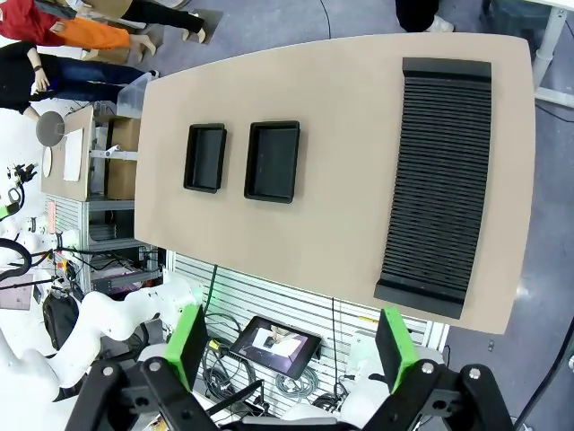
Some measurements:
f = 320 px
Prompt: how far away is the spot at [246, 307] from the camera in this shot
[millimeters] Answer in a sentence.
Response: It's about 1028 millimeters away.

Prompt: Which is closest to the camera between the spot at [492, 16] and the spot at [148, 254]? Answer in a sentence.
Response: The spot at [492, 16] is closer to the camera.

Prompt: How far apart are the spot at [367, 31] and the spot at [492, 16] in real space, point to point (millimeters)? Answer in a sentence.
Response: The distance is about 714 millimeters.

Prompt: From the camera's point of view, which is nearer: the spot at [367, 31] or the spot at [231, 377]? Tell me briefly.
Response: The spot at [231, 377].

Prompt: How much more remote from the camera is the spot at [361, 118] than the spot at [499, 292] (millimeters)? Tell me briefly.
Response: About 135 millimeters.

